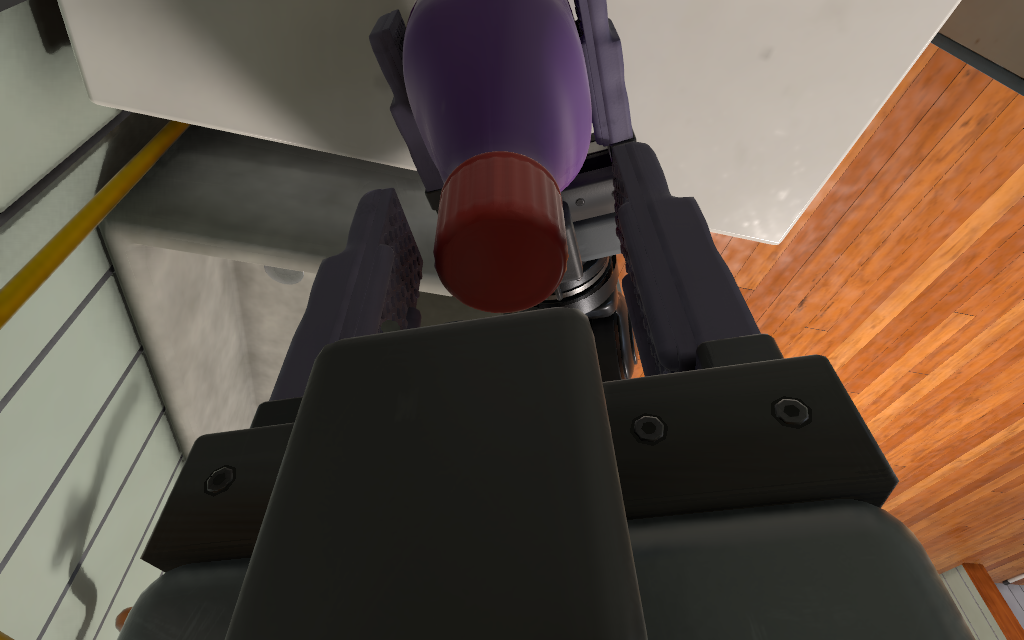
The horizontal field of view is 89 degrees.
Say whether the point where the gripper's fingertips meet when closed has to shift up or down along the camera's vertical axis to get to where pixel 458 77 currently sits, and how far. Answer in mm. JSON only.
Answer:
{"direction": "up", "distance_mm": 43}

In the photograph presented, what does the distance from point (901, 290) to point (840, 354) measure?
1.021ft

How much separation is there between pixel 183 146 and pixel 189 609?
587mm

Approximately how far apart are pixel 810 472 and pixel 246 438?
78mm

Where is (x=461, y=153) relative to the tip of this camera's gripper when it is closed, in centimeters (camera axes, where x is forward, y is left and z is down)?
(0.1, 1.4, -1.6)

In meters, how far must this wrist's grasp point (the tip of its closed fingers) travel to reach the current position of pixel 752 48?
0.292

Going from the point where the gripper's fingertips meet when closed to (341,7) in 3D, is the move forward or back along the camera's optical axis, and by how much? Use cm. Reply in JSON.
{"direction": "forward", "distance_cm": 17.3}

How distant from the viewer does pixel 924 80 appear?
1.204 meters

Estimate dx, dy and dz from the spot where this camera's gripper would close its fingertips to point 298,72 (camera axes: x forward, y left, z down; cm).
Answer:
(20.0, 14.3, -13.4)

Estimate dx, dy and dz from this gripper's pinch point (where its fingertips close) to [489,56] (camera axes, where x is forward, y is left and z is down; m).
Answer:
(0.008, 0.006, -0.049)

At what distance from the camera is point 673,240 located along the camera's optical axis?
0.108 m

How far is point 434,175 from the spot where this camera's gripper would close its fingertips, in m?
0.115

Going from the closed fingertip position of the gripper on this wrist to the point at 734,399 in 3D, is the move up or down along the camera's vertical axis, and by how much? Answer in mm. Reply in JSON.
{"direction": "down", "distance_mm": 43}

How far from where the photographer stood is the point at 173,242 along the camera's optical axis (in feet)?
1.482

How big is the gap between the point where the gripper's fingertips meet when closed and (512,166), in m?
0.020

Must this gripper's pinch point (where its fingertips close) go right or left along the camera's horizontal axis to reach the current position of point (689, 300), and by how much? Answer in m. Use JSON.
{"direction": "right", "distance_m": 0.033}

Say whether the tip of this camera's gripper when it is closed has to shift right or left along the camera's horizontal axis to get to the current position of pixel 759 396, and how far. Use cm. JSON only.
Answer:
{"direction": "right", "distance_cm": 3.3}

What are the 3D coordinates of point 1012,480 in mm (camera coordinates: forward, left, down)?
(2576, -2449, 785)

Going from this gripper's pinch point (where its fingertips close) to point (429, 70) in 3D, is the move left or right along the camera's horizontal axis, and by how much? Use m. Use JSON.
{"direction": "left", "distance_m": 0.026}

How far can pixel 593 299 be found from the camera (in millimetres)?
296
